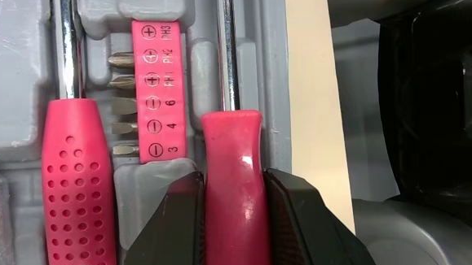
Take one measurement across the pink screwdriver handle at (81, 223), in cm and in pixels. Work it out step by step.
Actual size: about 2.2 cm
Opposite edges: (45, 226), (113, 222)
Apparent size = sqrt((113 - 45)^2 + (226 - 222)^2) = 68 px
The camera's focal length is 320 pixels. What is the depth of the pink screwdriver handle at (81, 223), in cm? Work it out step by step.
Depth = focal length * actual size / apparent size = 320 * 2.2 / 68 = 10.4 cm
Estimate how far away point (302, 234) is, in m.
0.065
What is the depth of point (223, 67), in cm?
11.3
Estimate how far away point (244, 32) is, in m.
0.117
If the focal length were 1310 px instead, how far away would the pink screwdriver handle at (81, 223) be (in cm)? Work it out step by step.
Depth = focal length * actual size / apparent size = 1310 * 2.2 / 68 = 42.4 cm
